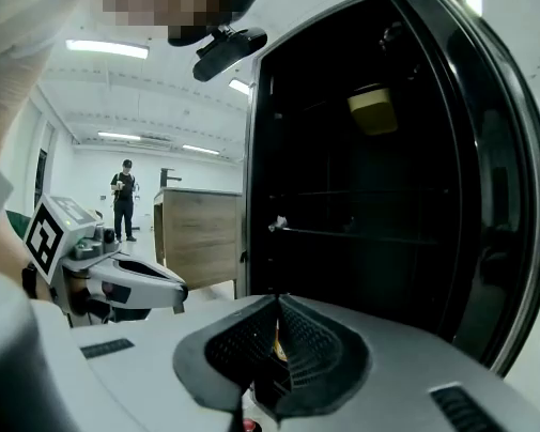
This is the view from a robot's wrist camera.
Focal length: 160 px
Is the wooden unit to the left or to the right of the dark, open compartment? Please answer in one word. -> Left
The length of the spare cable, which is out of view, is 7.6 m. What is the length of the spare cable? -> 7.6 m
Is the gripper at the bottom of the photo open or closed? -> The gripper appears to be closed or nearly closed, as its jaw tips meet.
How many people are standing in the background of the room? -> One person is standing in the background.
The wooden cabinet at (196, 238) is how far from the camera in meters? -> 0.83 metres.
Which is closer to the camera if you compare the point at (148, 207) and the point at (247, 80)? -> The point at (247, 80).
